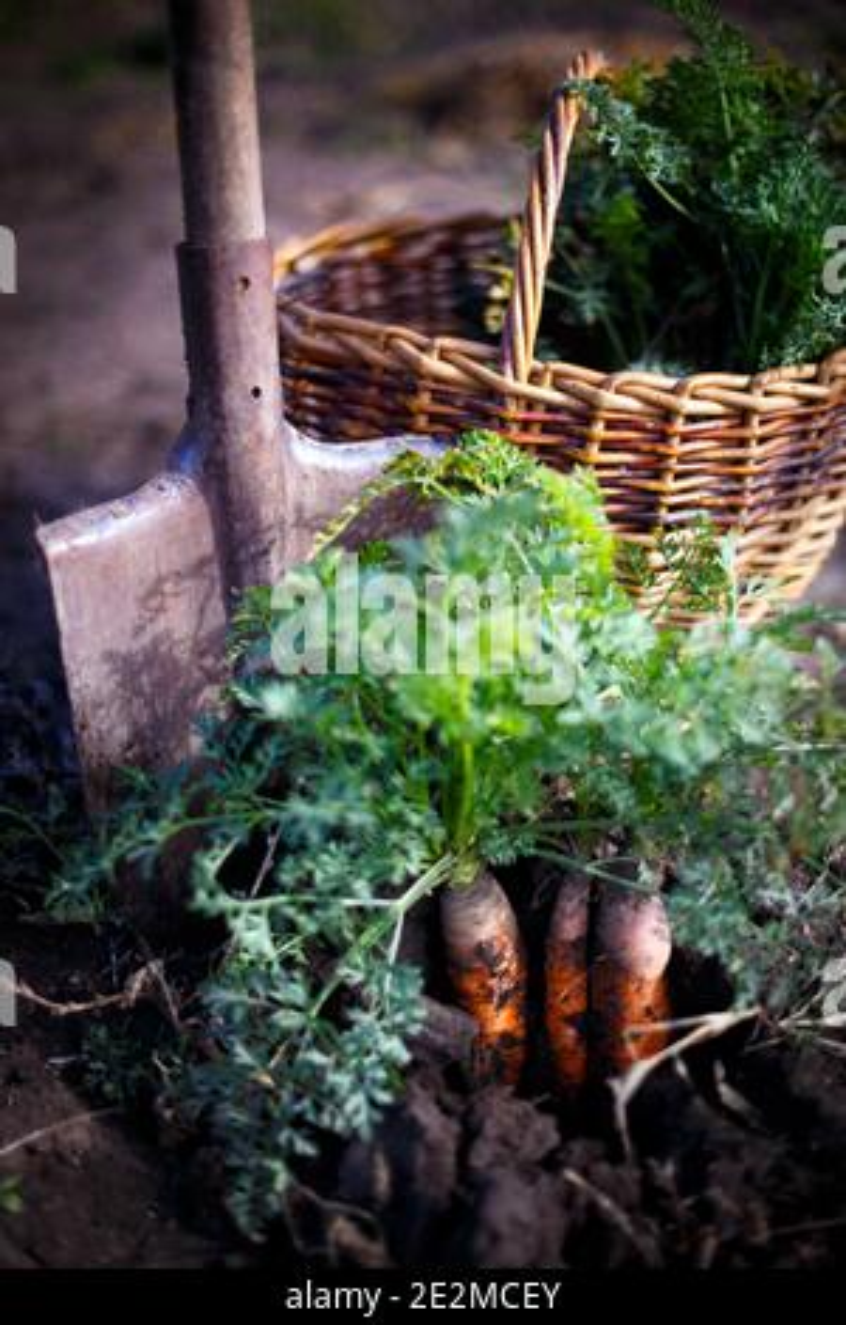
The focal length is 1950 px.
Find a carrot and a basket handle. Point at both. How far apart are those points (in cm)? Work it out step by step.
Carrot: pixel (489, 974), depth ~ 95.6 cm
Basket handle: pixel (542, 221), depth ~ 102.9 cm
Difference across the image ~ 38.7 cm
Depth difference = 102.9 - 95.6 = 7.3 cm
Straight-line distance = sqrt(difference across the image**2 + depth difference**2) = sqrt(38.7**2 + 7.3**2) = 39.4 cm
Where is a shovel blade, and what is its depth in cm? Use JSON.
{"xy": [170, 599], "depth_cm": 100.0}
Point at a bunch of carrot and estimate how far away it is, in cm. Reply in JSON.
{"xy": [573, 976], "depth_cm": 96.4}
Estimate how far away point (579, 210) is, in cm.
127.0
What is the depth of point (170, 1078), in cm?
94.4
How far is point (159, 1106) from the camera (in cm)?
91.7
